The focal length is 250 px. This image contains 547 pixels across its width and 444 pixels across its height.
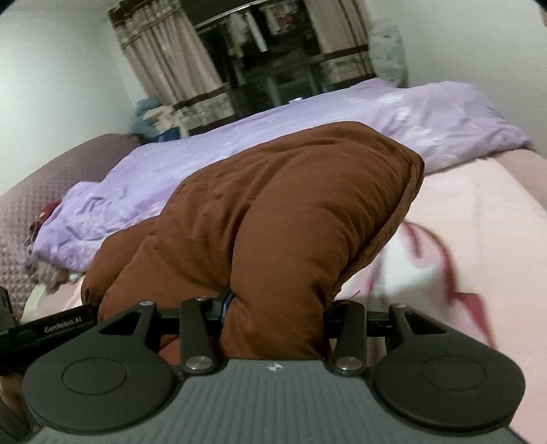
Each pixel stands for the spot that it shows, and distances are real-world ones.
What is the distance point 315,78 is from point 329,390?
354.2cm

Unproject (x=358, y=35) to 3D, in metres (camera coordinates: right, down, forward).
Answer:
(0.818, -1.883, 1.877)

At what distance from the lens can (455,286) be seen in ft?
0.93

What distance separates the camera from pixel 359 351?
0.201ft

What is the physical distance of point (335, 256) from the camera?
98 mm

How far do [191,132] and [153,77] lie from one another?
2.837ft

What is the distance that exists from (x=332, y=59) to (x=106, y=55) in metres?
2.52

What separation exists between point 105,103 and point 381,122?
2.70 metres

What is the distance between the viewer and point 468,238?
12.96 inches

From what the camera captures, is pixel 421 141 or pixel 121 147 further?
pixel 121 147

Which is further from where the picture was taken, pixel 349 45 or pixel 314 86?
pixel 314 86

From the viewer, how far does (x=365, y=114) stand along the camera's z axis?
0.69 m

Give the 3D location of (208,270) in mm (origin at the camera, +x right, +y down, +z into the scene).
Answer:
(-36, 22, 136)

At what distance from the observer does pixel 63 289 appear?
2.501ft

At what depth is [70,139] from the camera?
1637 mm

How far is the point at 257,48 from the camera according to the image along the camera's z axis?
2.54 metres

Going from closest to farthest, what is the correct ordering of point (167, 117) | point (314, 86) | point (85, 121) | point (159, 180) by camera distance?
1. point (159, 180)
2. point (85, 121)
3. point (167, 117)
4. point (314, 86)

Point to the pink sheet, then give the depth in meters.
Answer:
(479, 222), 0.341 meters
